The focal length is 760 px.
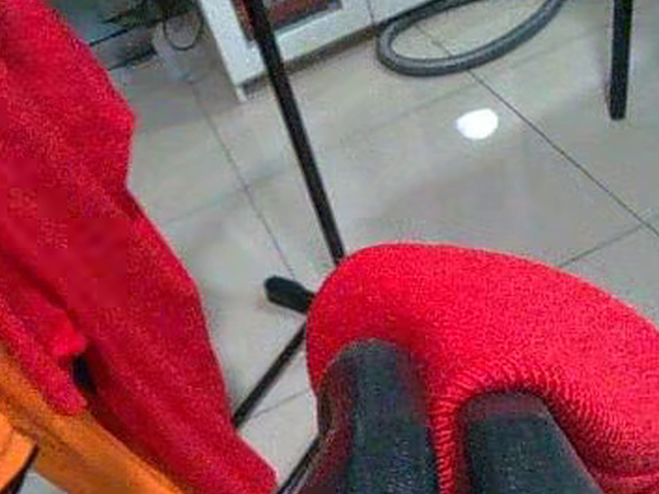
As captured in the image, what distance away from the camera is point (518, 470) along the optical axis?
6.6 cm

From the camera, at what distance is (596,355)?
0.090 metres

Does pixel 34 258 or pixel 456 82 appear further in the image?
pixel 456 82

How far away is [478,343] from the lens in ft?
0.277

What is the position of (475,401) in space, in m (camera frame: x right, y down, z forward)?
(0.015, 0.016, 0.077)

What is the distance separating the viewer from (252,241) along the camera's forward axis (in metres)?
1.228

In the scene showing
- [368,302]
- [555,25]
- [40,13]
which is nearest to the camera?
[368,302]

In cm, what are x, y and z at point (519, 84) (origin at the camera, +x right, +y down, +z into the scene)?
(33.2, -28.1, 132.6)

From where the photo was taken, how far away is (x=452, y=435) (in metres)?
0.076

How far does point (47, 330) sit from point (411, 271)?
0.476 m

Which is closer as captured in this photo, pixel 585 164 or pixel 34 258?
pixel 34 258

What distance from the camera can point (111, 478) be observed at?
0.579 meters

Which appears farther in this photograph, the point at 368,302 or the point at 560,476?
the point at 368,302

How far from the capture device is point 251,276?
117.6 cm

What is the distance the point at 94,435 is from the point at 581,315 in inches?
20.85

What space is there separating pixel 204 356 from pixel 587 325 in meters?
0.707

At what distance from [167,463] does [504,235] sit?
24.43 inches

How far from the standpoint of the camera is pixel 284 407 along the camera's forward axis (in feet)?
3.306

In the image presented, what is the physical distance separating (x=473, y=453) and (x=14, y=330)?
45.3 centimetres

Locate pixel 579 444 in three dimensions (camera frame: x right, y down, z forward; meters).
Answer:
(0.029, 0.023, 0.084)

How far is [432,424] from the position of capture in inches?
3.02

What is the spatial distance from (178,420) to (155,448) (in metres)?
0.032

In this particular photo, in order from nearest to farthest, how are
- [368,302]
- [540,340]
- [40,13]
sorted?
[540,340]
[368,302]
[40,13]
